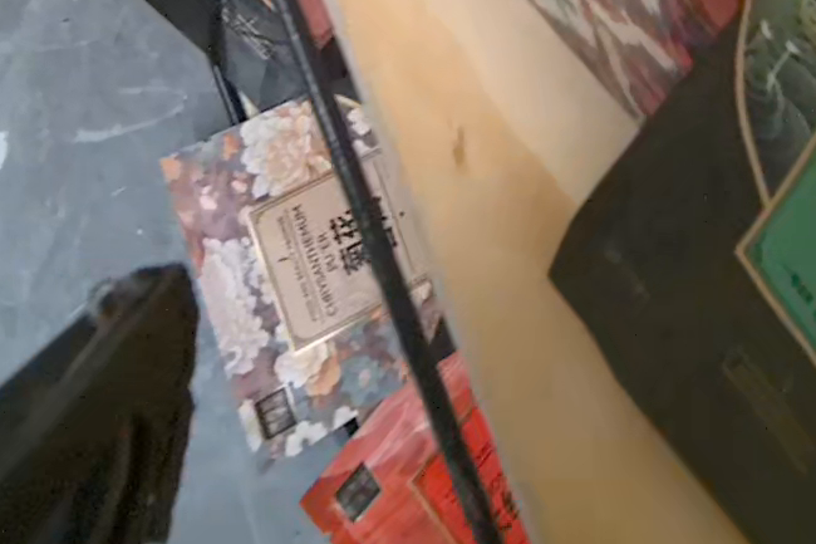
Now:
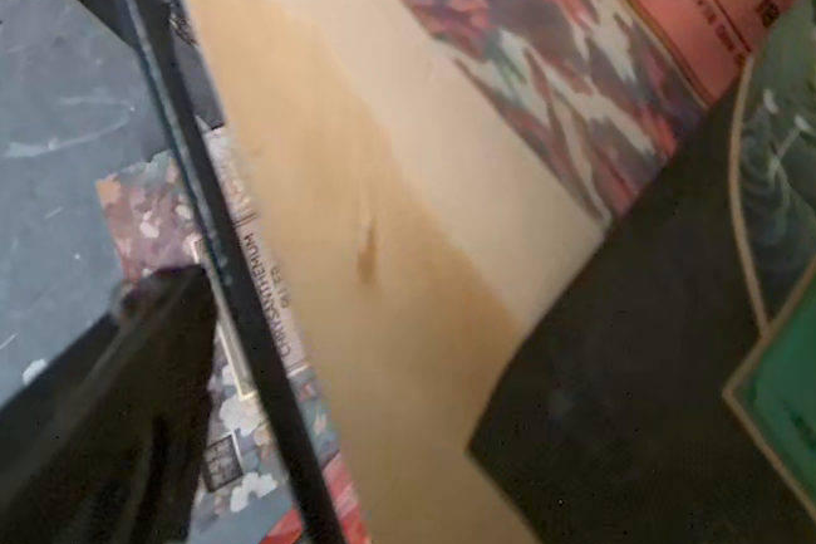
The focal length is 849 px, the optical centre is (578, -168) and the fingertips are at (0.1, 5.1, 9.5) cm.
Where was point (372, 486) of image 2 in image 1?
[470, 328]
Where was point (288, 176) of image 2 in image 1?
[395, 85]
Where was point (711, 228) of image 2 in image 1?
[722, 126]
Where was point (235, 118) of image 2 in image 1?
[352, 41]
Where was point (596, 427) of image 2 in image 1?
[640, 271]
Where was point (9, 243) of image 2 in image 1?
[79, 219]
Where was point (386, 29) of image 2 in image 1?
out of view
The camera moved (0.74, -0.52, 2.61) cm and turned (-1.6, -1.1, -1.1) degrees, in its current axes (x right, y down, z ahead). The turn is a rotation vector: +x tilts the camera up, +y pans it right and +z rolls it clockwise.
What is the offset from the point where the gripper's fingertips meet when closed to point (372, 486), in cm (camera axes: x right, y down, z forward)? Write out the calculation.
In image 1: (470, 328)
Lens distortion: small
Without the rotation = (470, 328) rotated by (1.6, 1.1, 1.1) degrees = (479, 294)
Parallax in y = 294 - 486 = -192 px
Pixels from centre = 294 - (-168) = 462 px
Depth = (focal length * move down - pixels from centre * move ahead) / parallax = (849 * (-0.52) - 462 * 2.61) / (-192) = (-441.48 - 1205.82) / (-192) = -1647.3 / (-192) = 8.6 cm
Right of the camera ~ -2.1 cm
Down from the camera ~ 6.2 cm
From the fingertips = (right, down, depth) - fingertips = (-2.1, 6.2, 8.6) - (0.1, 5.1, 9.5) = (-2.2, 1.1, -0.9) cm
Would closing now pinch that exact spot? maybe
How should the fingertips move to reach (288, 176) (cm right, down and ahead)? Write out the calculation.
In image 1: (395, 85)
Lens distortion: small
Without the rotation = (395, 85) rotated by (1.6, 1.1, 1.1) degrees = (409, 55)
Parallax in x = 409 - 288 = 121 px
Pixels from centre = 409 - 578 = -169 px
Depth = (focal length * move right - pixels from centre * move ahead) / parallax = (849 * 0.74 - (-169) * 2.61) / 121 = (628.26 - (-441.09)) / 121 = 1069.35 / 121 = 8.8 cm
Right of the camera ~ -3.0 cm
Down from the camera ~ 3.3 cm
From the fingertips = (right, down, depth) - fingertips = (-3.0, 3.3, 8.8) - (0.1, 5.1, 9.5) = (-3.1, -1.8, -0.7) cm
Would closing now pinch that exact spot? no
